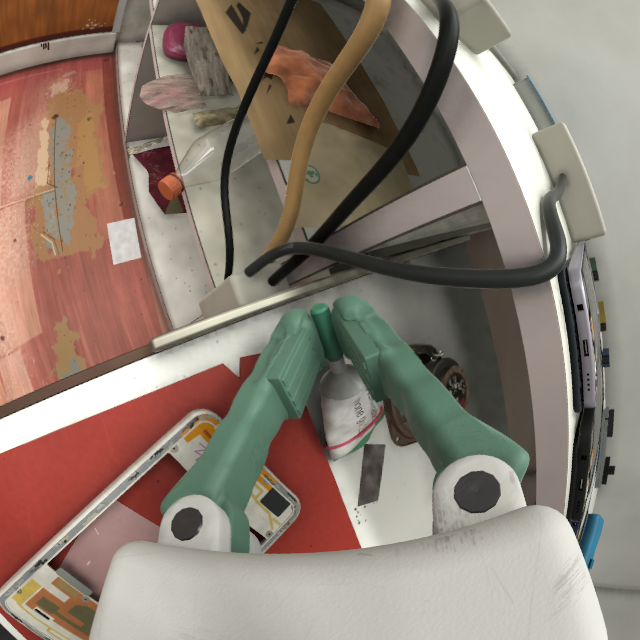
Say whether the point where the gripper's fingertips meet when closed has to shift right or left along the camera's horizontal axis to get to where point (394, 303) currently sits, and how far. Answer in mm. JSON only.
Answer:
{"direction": "right", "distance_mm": 47}

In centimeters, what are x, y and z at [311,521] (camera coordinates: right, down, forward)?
(-0.5, 10.9, 14.1)

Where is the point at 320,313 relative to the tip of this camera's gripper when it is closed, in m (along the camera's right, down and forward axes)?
(-0.004, -0.007, -0.014)

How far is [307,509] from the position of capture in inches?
5.55

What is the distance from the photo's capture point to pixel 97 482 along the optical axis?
0.288 feet

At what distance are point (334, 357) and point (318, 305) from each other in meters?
0.024

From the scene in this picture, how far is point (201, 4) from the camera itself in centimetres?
21.5

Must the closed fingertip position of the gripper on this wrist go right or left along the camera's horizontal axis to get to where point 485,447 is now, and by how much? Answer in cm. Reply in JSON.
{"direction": "right", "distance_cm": 3.2}

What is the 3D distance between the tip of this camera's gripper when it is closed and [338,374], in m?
0.021

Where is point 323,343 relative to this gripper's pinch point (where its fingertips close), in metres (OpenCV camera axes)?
(-0.002, 0.006, -0.006)

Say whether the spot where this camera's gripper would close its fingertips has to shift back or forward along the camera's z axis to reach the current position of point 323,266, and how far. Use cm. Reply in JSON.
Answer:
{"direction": "forward", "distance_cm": 5.8}

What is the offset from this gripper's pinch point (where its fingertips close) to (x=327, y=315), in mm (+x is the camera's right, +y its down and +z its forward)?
(-1, -6, -12)

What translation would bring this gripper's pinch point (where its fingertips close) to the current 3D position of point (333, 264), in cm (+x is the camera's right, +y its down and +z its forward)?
(0.5, -3.8, 5.0)

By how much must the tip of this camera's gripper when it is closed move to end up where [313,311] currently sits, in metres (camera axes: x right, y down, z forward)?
(-0.006, -0.008, -0.012)

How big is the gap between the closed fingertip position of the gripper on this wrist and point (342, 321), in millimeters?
20

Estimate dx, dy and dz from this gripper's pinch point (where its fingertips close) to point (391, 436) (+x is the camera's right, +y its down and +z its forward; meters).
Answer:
(0.042, 0.070, 0.047)

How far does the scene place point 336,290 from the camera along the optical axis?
6.87 inches

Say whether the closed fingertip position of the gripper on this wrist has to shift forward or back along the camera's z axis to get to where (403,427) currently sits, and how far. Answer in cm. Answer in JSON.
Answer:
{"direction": "forward", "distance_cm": 5.0}
